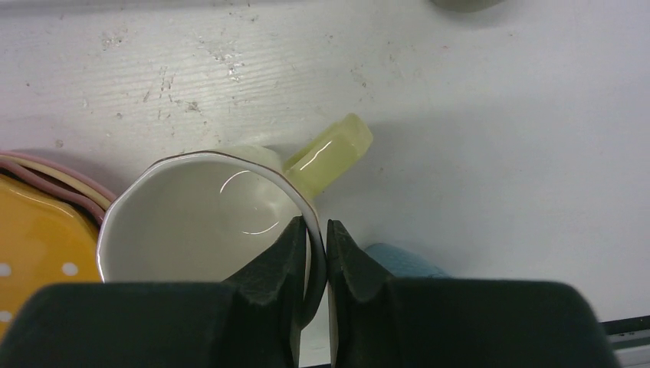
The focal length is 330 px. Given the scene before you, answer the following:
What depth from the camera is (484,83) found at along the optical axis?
0.226 metres

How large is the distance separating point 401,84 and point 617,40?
0.154 m

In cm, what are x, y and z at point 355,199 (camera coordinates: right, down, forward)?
(2.3, 1.1, 23.6)

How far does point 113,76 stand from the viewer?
0.208 m

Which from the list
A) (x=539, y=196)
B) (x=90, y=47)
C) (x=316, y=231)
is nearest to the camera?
(x=316, y=231)

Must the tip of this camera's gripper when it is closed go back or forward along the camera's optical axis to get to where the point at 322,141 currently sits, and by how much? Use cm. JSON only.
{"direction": "back", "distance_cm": 2.0}

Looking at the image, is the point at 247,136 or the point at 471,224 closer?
the point at 247,136

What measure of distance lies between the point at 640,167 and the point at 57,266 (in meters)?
0.394

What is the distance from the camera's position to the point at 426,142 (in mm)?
232

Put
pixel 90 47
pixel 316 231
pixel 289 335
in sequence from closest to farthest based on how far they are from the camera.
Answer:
pixel 289 335 → pixel 316 231 → pixel 90 47

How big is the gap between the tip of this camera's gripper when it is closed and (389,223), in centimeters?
10.6

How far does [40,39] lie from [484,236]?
1.064ft

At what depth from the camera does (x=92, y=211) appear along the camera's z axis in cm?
17.3

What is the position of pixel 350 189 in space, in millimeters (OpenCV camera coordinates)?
(20, 4, 234)

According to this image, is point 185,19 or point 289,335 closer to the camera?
point 289,335

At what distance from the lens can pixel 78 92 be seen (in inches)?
8.20

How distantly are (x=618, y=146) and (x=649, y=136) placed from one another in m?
0.024

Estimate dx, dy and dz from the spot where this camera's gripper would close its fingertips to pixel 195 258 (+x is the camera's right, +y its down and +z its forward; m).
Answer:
(-0.058, 0.018, 0.011)

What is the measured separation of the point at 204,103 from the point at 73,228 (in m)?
0.102

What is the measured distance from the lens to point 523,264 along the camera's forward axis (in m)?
0.256

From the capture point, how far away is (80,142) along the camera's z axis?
0.703ft

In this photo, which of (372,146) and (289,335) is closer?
(289,335)

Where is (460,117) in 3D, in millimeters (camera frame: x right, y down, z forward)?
(95, -46, 230)

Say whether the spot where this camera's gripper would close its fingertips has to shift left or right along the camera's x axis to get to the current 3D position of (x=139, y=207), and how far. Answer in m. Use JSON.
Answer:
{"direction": "left", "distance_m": 0.067}

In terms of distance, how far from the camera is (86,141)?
8.45 inches

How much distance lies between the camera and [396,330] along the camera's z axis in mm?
33

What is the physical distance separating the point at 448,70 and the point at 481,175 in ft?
0.255
